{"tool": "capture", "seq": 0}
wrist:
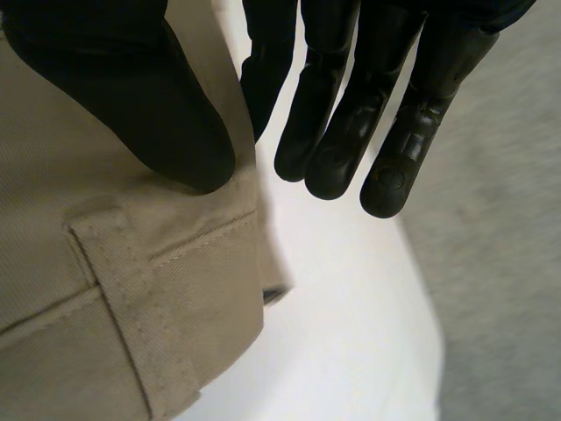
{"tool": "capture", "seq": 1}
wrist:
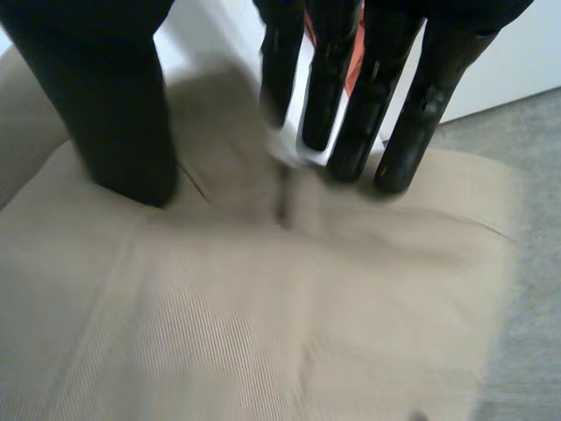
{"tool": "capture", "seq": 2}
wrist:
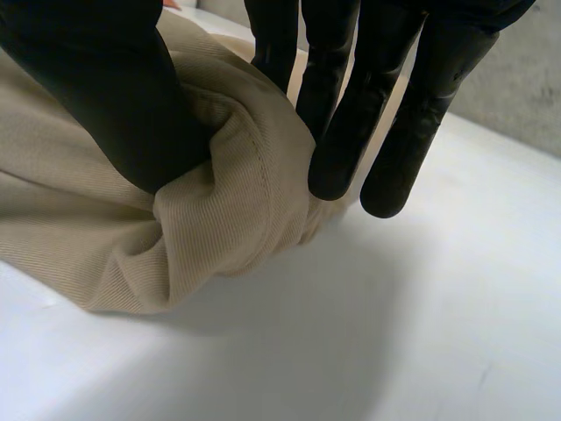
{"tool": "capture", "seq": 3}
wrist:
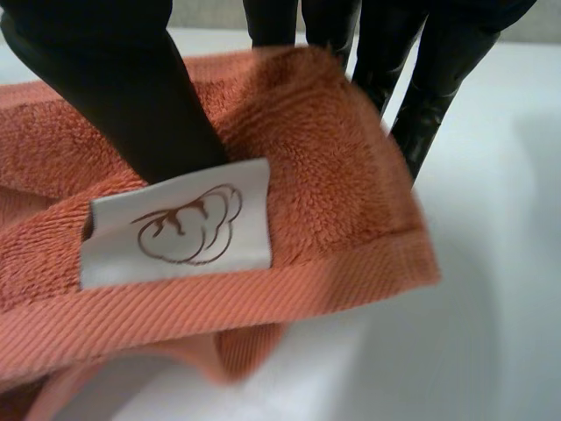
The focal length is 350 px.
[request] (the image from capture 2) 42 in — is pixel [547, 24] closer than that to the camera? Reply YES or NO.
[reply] YES
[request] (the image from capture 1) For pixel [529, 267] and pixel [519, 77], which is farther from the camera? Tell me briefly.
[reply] Pixel [519, 77] is more distant.
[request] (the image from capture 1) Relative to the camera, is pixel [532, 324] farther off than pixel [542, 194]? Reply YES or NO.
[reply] NO
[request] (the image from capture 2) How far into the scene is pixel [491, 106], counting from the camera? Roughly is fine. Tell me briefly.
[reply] Somewhere near 21 in.
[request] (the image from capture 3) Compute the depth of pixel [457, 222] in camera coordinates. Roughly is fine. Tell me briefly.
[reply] Pixel [457, 222] sits about 8 in away.
